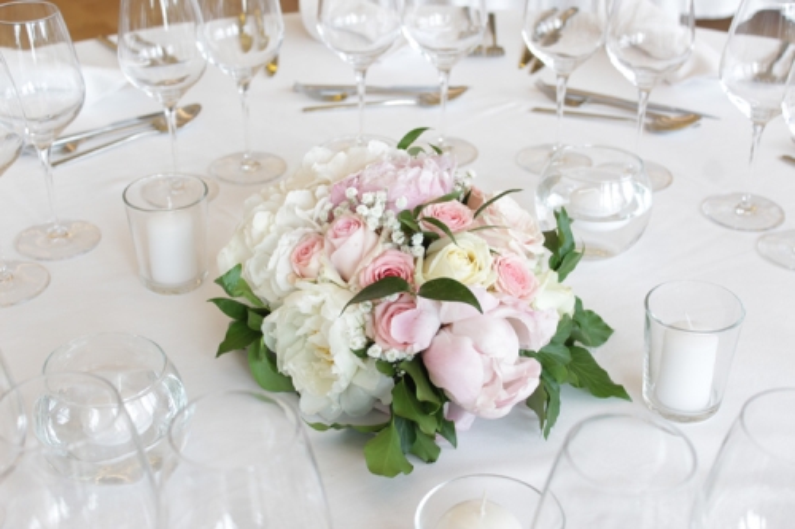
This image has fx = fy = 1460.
Estimate depth: the glass votive holder at column 689, row 348. Roughly is fine. Use a full sentence.
Answer:
The camera sees the glass votive holder at column 689, row 348 at a depth of 0.93 m.
The wine glass at column 620, row 477 or the white votive candle at column 686, row 367, farther from camera? Use a full sentence.
Answer:
Measured from the camera, the farther of the wine glass at column 620, row 477 and the white votive candle at column 686, row 367 is the white votive candle.
Which one is more in the foreground, the silver knife at column 614, row 100 or the floral centerpiece? Use a full sentence.
Answer:
The nearer to the camera, of the silver knife at column 614, row 100 and the floral centerpiece, is the floral centerpiece.
What's the distance from my viewpoint to the spot at pixel column 89, row 164? Roughly is fine. Use a full sentence.
Answer:
The distance between the lens and the spot at pixel column 89, row 164 is 1.30 m.
Which is nearer to us in this shot, the spot at pixel column 763, row 200 or the spot at pixel column 495, row 366? Use a full sentence.
Answer:
Between the spot at pixel column 763, row 200 and the spot at pixel column 495, row 366, the one that comes first in depth is the spot at pixel column 495, row 366.
What's the camera depth reading for the spot at pixel column 762, row 75? Roughly is fine. Use a full sentence.
Answer:
The camera depth at the spot at pixel column 762, row 75 is 1.18 m.
